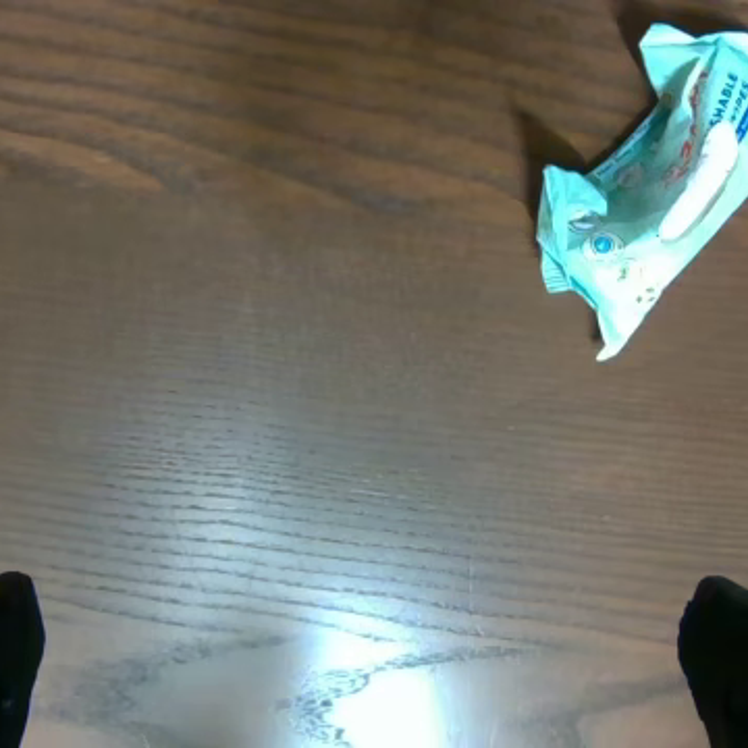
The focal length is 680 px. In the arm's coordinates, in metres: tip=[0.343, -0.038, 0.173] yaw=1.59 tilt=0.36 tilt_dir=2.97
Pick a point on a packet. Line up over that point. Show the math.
Packet: pixel (630, 219)
Going straight down, the gripper lands at: (322, 411)
Gap right in the picture ≈ 0.108 m
Gap up in the picture ≈ 0.076 m
Picture right, in the arm's axes = (cos(yaw), sin(yaw)) = (cos(1.59), sin(1.59)) = (-0.019, 1.000)
Picture up, in the arm's axes = (-sin(yaw), cos(yaw)) = (-1.000, -0.019)
Move = gap right × picture right + gap up × picture up = 0.108 × (-0.019, 1.000) + 0.076 × (-1.000, -0.019) = (-0.078, 0.107) m
Target = tip + move = (0.343, -0.038) + (-0.078, 0.107) = (0.265, 0.069) m
Distance to move = √((-0.078)² + 0.107²) = 0.132 m
Lined up before moving (within 0.02 m)? 0.132 ≥ 0.02, so no
